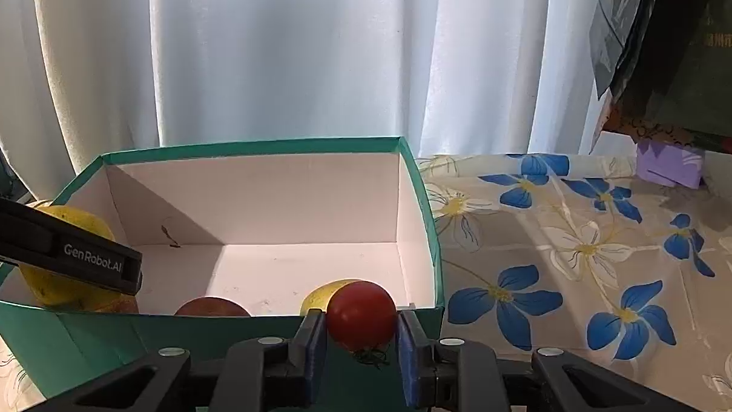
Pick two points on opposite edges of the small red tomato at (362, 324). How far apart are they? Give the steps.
True size ~ 2.2 cm
Edge pixels: (354, 282), (367, 349)
Size in the image = sqrt((367 - 354)**2 + (349 - 282)**2) = 68 px
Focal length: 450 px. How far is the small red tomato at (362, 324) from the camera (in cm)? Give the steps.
Distance = focal length * true size / size in the image = 450 * 2.2 / 68 = 14.6 cm
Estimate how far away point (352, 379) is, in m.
0.229
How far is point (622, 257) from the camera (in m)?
0.396
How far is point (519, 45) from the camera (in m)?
0.508
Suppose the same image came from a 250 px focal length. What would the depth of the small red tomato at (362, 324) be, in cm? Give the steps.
Distance = focal length * true size / size in the image = 250 * 2.2 / 68 = 8.1 cm
